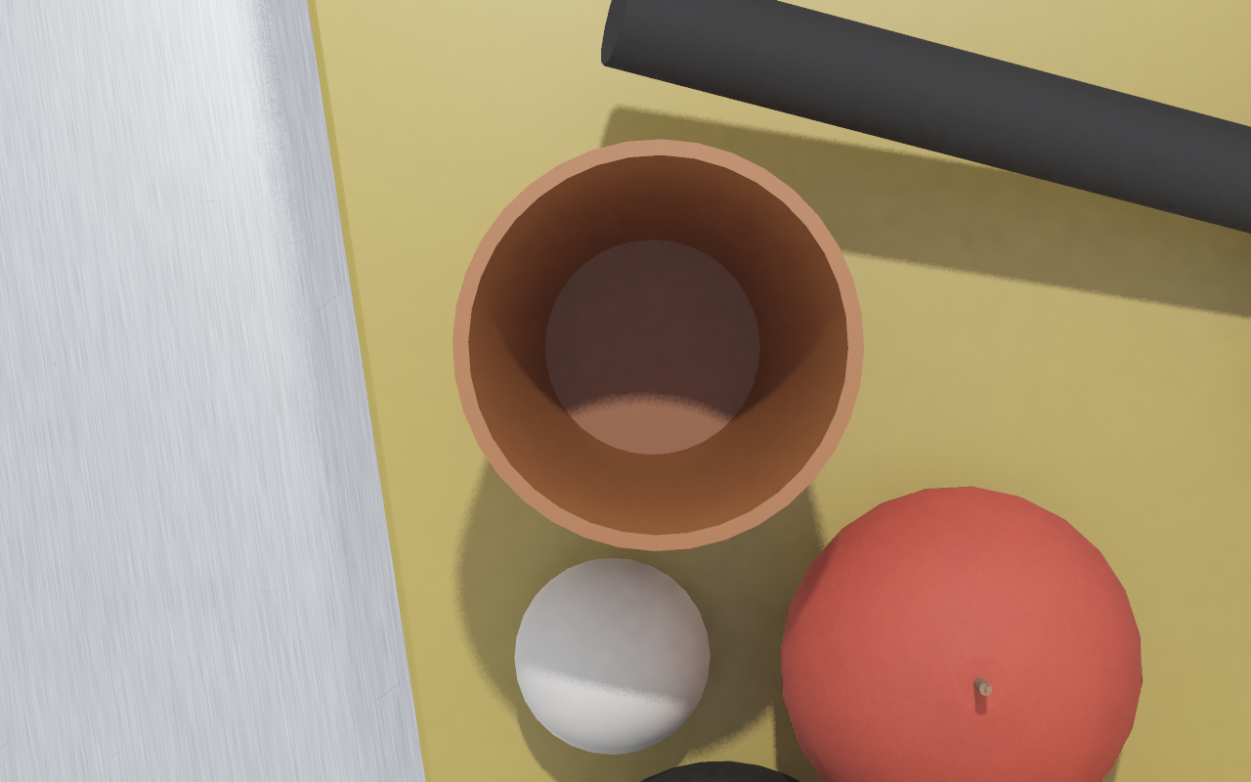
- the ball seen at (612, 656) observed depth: 64.0 centimeters
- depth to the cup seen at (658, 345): 67.8 centimeters
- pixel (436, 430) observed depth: 68.2 centimeters
